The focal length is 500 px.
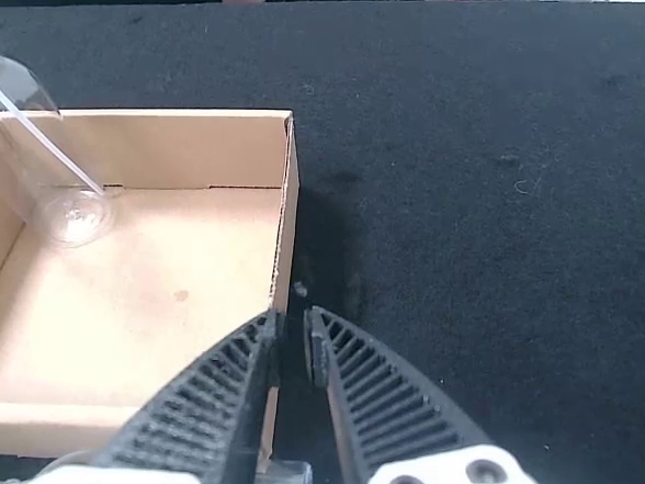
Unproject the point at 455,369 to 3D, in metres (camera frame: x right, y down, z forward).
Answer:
(0.055, 0.053, 0.206)

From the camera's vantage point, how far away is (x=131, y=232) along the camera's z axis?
24.3 cm

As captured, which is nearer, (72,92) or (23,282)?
(23,282)

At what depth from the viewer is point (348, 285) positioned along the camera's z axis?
9.08 inches

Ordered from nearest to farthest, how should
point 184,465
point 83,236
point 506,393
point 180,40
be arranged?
1. point 184,465
2. point 506,393
3. point 83,236
4. point 180,40

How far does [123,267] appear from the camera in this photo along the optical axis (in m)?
0.23

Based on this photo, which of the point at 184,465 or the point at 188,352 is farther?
the point at 188,352

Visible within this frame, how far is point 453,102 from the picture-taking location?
29.1 cm

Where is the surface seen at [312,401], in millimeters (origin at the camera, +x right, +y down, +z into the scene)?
(-4, 63, 197)

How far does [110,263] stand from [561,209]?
8.66 inches

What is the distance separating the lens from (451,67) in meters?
0.31

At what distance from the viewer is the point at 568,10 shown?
330 millimetres

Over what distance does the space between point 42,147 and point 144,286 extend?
0.248 feet

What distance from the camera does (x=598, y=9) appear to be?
0.33 metres

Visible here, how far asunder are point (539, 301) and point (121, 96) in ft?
0.88

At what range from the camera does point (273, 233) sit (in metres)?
0.23

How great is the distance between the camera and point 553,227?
240 millimetres

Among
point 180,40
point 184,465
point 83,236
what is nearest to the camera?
point 184,465

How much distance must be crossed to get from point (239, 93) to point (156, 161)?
0.08 metres

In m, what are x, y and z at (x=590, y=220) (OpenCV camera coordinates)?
(0.129, -0.011, 0.240)

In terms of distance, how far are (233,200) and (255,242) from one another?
0.093 ft

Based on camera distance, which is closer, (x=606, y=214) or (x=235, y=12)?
(x=606, y=214)

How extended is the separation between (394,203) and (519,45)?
14.8 centimetres
